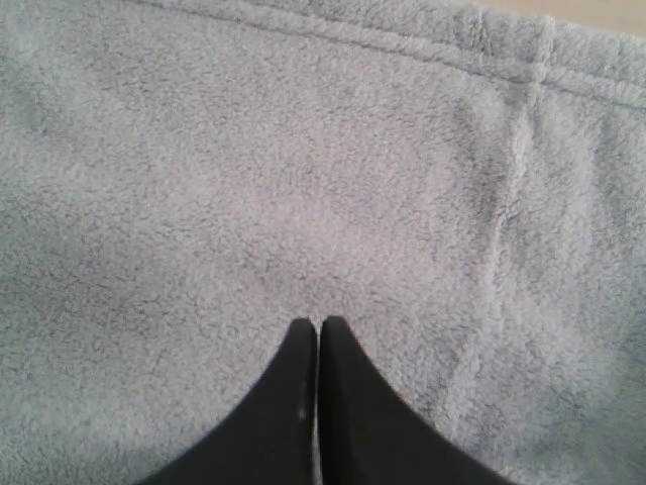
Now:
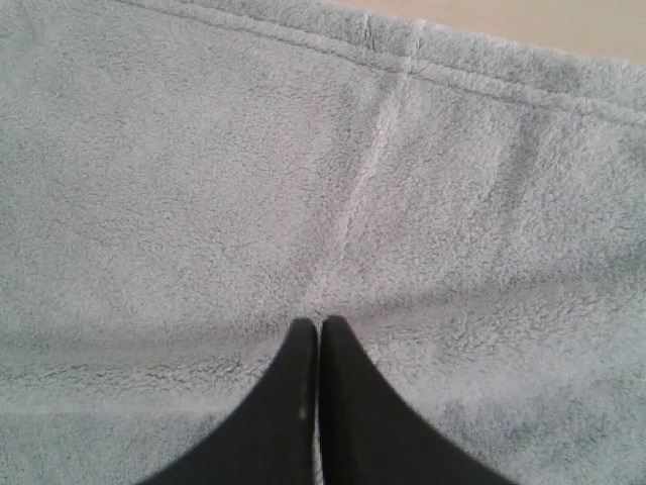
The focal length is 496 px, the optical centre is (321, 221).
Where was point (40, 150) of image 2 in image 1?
out of view
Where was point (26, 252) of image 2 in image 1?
out of view
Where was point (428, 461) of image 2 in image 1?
on the gripper
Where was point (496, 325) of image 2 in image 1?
hidden
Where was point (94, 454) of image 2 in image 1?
out of view
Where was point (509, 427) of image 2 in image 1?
out of view
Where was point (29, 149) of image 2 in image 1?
out of view
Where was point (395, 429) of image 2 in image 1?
on the gripper
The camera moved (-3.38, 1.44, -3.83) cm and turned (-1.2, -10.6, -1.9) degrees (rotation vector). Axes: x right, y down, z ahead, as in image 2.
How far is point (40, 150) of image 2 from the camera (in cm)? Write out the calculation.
Same point in image 1: out of view, so can't triangulate
Depth: about 22.4 cm
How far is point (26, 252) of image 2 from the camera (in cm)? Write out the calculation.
Same point in image 1: out of view, so can't triangulate
Depth: about 21.7 cm
